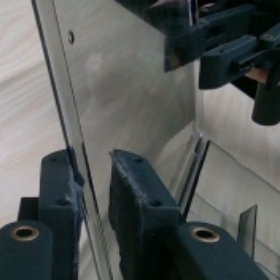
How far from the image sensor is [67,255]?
75mm

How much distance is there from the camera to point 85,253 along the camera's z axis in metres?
0.197

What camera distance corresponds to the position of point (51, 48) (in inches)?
3.19

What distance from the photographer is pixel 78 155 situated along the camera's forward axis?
91 mm

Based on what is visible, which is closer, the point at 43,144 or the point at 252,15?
the point at 43,144

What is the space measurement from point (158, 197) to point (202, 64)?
6.28 inches

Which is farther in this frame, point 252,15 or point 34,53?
point 34,53

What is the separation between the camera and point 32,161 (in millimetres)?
221

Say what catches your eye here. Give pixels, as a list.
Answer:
- upright clear lid (121,102)

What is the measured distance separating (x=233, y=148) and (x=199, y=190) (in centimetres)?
11.2

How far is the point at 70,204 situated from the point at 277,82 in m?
0.248

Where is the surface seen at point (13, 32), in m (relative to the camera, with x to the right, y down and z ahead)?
(-0.120, -0.103, 0.317)

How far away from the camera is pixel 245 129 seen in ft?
1.495

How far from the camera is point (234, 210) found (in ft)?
1.000

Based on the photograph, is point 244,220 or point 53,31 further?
point 244,220

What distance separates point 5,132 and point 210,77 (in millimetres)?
137

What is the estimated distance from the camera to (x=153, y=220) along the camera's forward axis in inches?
3.00

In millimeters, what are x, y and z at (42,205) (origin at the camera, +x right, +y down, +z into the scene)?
(-22, 15, 75)
